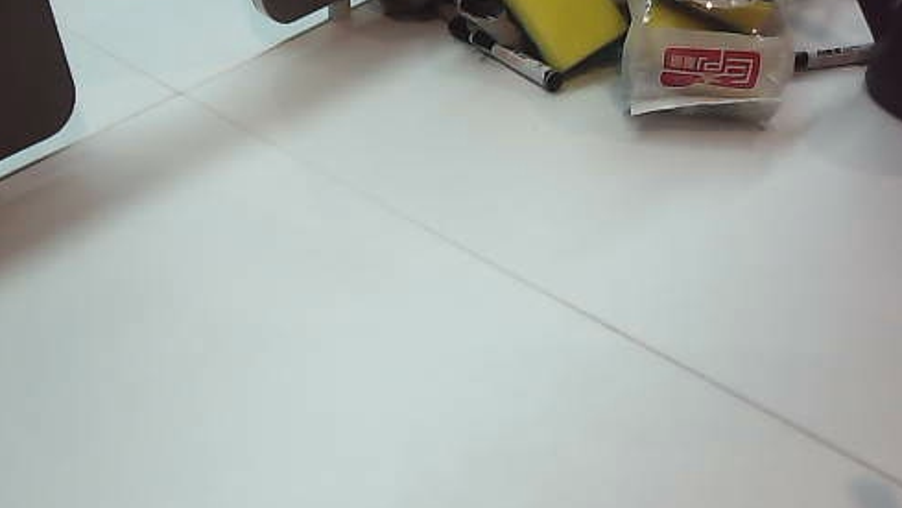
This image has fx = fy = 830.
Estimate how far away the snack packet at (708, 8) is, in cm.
62.4
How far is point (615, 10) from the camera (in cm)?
72.8
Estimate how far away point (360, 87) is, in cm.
76.1
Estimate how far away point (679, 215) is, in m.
0.596
